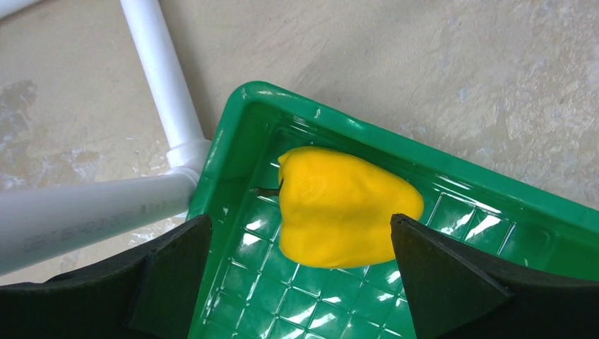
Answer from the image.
Depth order question: does the spot at (x=242, y=157) come after the spot at (x=282, y=54) going away from the camera?
No
I'd like the distance from the camera to the yellow pepper @ (x=342, y=206). Roughly is fine.
16 centimetres
Estimate the camera's range to the spot at (x=81, y=207). Roughly is fine.
11 centimetres
Is the spot at (x=44, y=135) or is the spot at (x=404, y=119) the farther one from the camera?
The spot at (x=44, y=135)
What's the camera depth reading for the spot at (x=460, y=148)? Roughly is fine.
22 centimetres
Depth estimate for the spot at (x=272, y=244), please. Roughly is fine.
24 centimetres
